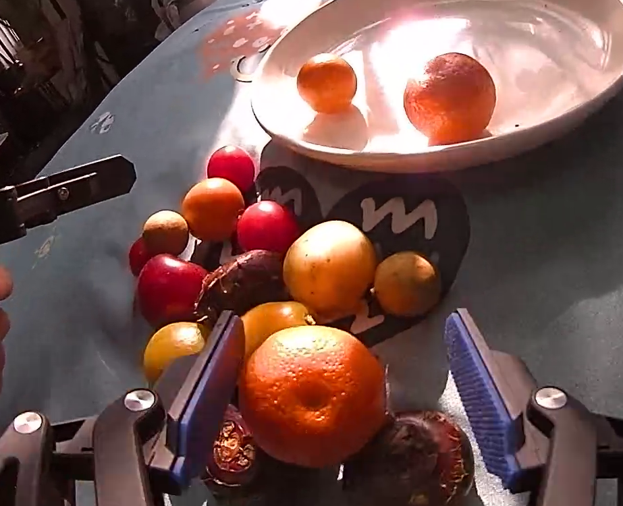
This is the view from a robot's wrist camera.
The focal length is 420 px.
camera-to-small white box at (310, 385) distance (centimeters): not visible
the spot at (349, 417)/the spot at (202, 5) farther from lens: spot at (202, 5)
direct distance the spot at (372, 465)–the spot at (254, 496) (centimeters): 4.4
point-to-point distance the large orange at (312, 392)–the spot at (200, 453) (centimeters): 3.9
